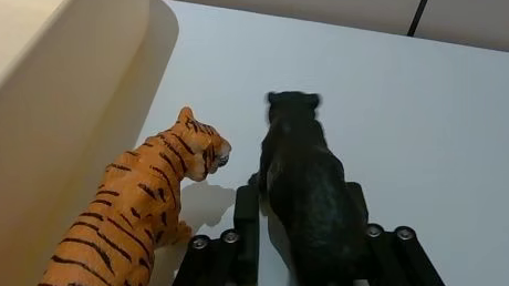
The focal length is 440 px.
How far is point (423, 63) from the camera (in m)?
0.277
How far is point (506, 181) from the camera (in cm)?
22.2
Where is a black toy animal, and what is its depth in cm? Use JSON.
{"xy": [319, 210], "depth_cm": 13.9}
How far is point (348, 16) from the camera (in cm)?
29.1
